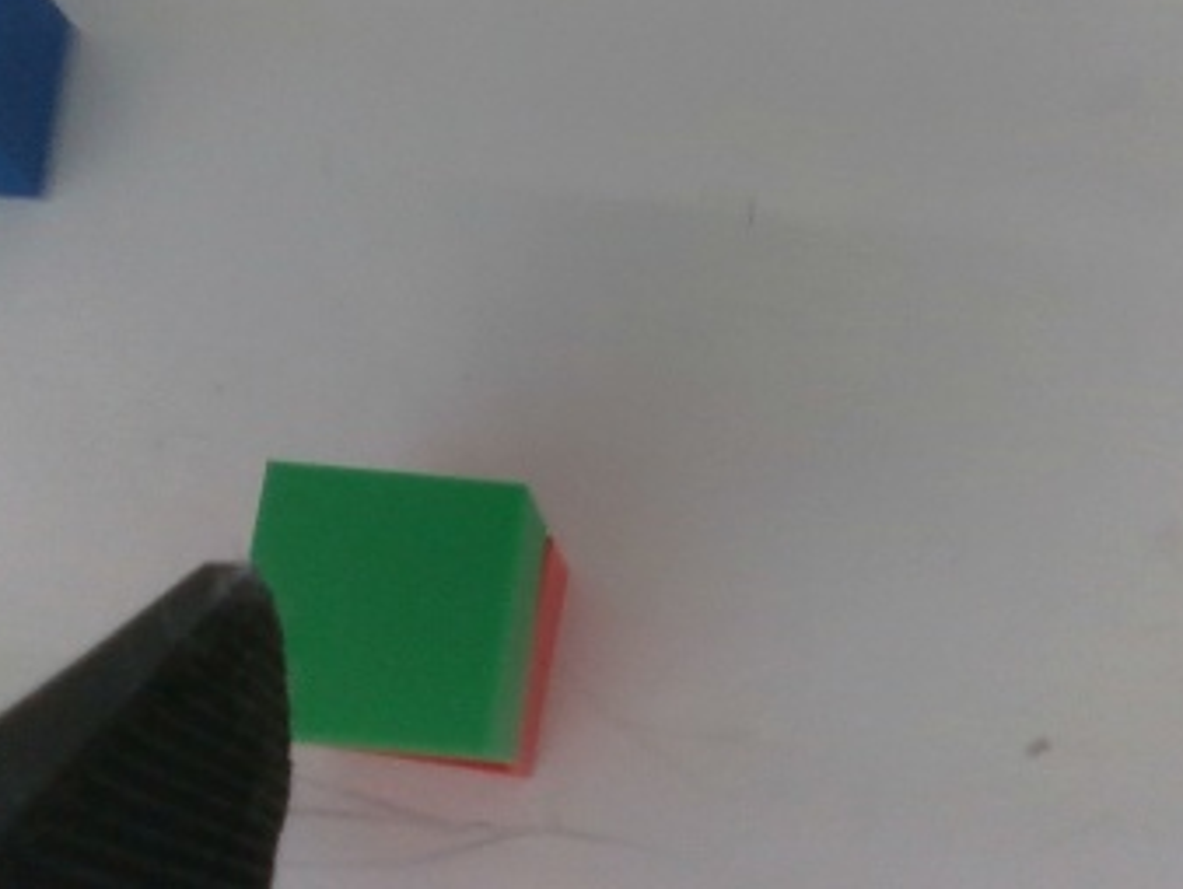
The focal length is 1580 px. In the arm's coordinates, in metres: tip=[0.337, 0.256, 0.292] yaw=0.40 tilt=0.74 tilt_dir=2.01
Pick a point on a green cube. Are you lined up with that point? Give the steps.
Green cube: at (393, 554)
Spot straight below the gripper: (743, 830)
Offset right in the image ≈ -0.067 m
Offset up in the image ≈ 0.045 m
Image right, in the arm's axes = (cos(yaw), sin(yaw)) = (cos(0.40), sin(0.40)) = (0.921, 0.389)
Image up, in the arm's axes = (-sin(yaw), cos(yaw)) = (-0.389, 0.921)
Move = offset right × image right + offset up × image up = -0.067 × (0.921, 0.389) + 0.045 × (-0.389, 0.921) = (-0.079, 0.015) m
Goal = tip + move = (0.337, 0.256) + (-0.079, 0.015) = (0.258, 0.271) m
Length of the move = √((-0.079)² + 0.015²) = 0.080 m
Lined up (within 0.02 m)? 0.080 ≥ 0.02, so no
